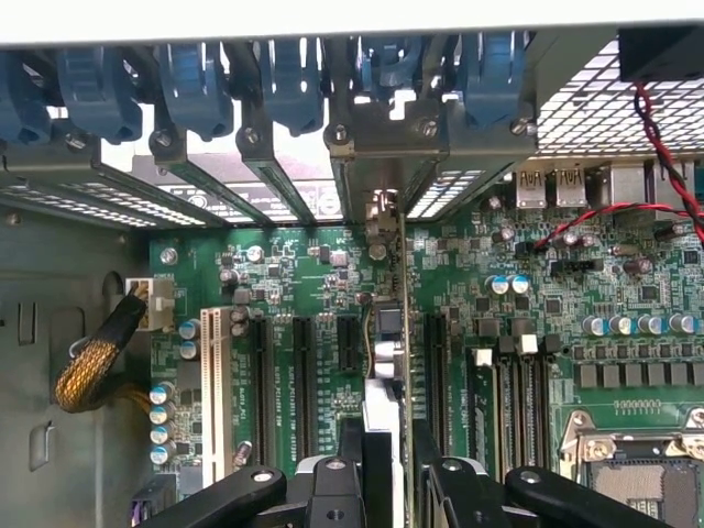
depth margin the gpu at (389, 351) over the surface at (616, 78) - 4 centimeters
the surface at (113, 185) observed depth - 12 centimeters
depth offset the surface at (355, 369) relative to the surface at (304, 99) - 12 centimeters
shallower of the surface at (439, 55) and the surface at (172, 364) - the surface at (439, 55)
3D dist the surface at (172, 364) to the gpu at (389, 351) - 12 centimeters
